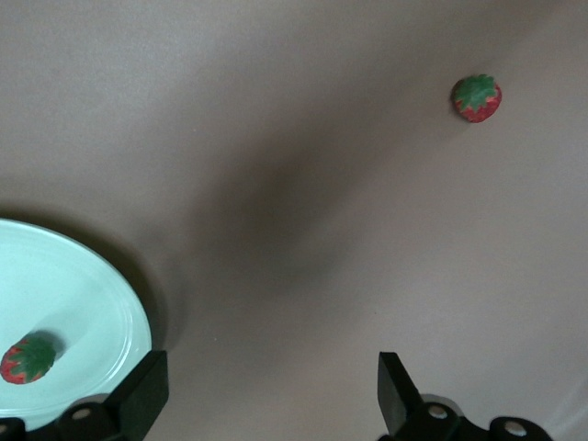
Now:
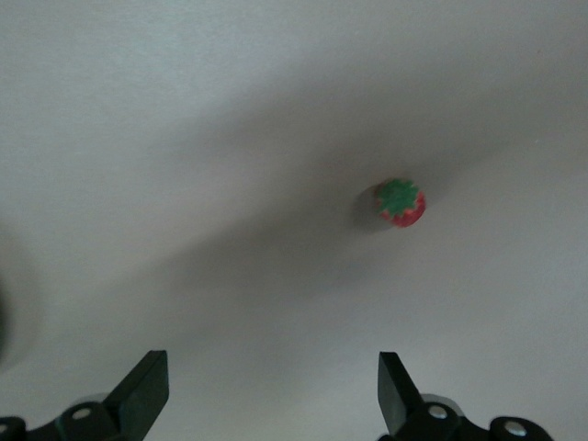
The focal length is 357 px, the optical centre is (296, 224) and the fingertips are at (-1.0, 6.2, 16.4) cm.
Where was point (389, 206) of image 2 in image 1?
[471, 100]
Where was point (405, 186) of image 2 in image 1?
[480, 79]
